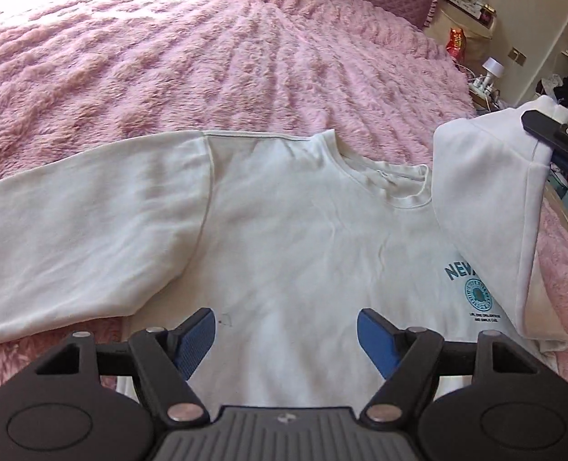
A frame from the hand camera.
1. For this image, is the pink bedspread at (148,67) less than 20 centimetres away from the camera?
no
2. I want to know how far the white sweatshirt at (307,249) is from the pink bedspread at (148,67). [cm]
41.0
3. How far off is the lamp at (492,70) from whoever took this picture (cm)?
122.6
